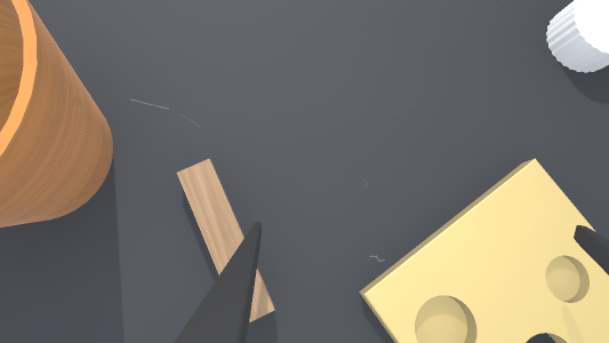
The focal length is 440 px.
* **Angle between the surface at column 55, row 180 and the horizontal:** 82 deg
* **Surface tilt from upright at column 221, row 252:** 90 deg
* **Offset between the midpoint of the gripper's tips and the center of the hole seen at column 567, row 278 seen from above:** 2.8 inches
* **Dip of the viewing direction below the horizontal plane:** 79 deg
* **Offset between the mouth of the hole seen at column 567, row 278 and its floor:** 0.2 inches
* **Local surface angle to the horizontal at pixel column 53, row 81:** 82 deg
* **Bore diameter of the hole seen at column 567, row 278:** 0.7 inches
